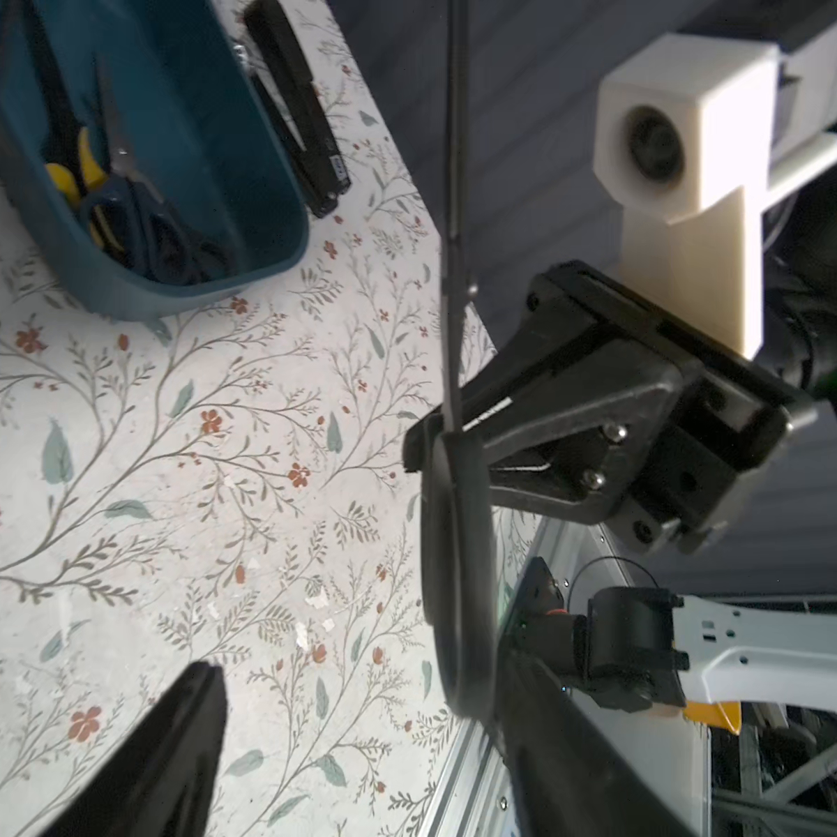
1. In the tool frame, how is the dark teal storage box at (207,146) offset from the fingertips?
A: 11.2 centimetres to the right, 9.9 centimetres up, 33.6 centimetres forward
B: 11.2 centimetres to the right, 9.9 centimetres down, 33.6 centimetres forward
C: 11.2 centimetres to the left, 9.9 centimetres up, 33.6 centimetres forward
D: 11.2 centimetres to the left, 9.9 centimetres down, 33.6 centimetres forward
C: 11.2 centimetres to the left, 9.9 centimetres up, 33.6 centimetres forward
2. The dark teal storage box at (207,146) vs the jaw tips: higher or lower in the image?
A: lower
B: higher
B: higher
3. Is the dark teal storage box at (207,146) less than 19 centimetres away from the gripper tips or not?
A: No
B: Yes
A: No
